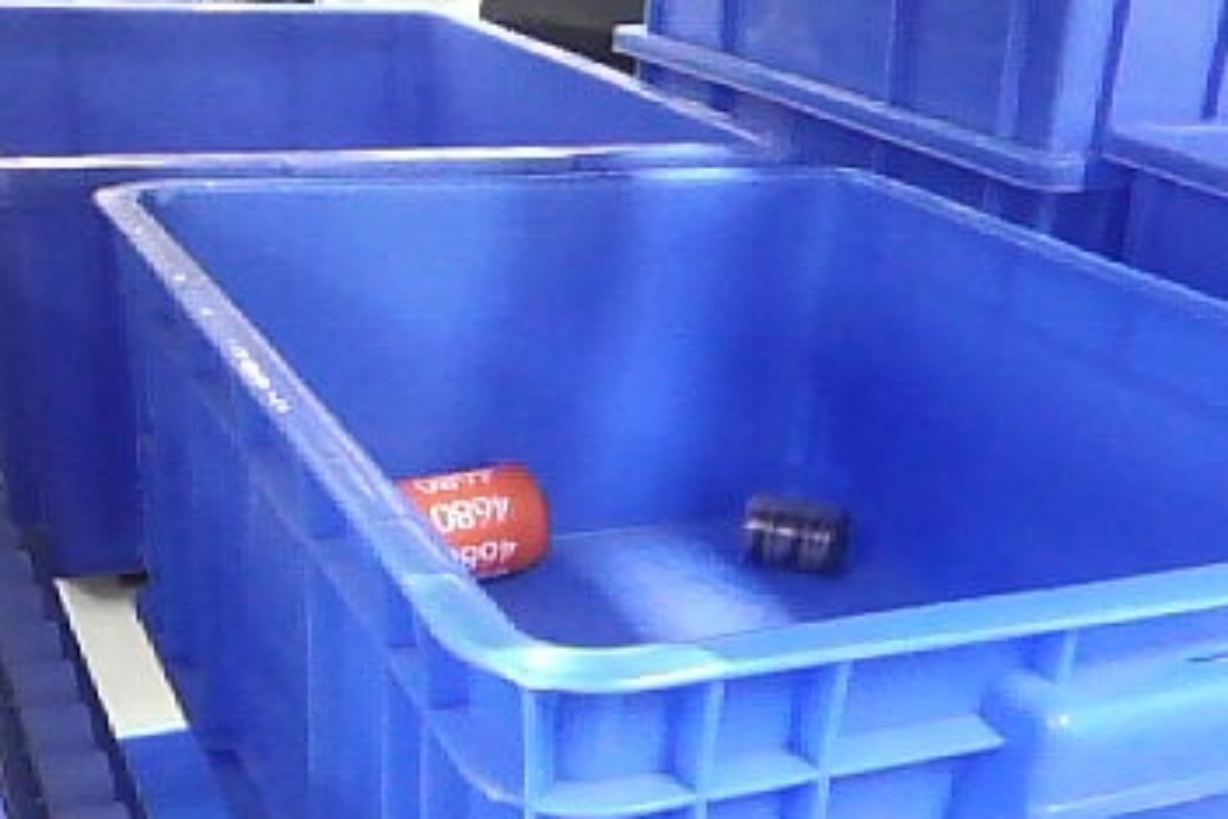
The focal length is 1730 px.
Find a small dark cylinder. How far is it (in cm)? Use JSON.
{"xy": [792, 530], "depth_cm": 74.5}
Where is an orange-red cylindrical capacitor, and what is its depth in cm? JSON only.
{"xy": [477, 516], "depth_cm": 69.7}
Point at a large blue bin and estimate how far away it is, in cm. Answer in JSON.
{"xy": [1019, 698], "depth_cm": 33.7}
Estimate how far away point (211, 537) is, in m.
0.531
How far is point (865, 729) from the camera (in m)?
0.334
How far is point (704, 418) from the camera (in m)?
0.778
